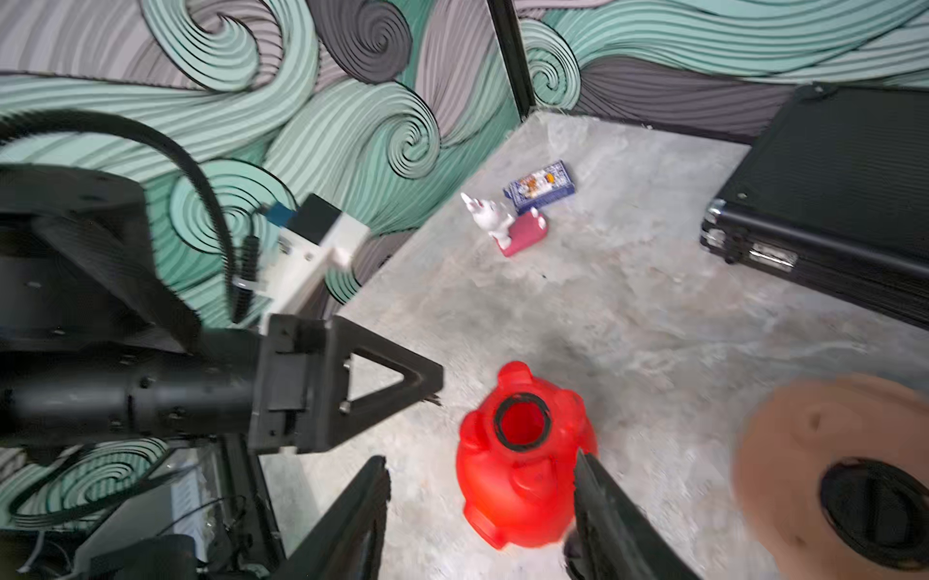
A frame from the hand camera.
For the quickest grab of the black case at 817,214, should the gripper parked at the right or left edge of the picture be used? right
On which side should I place a label so it stays clear of the black case at 817,214, left or right? left
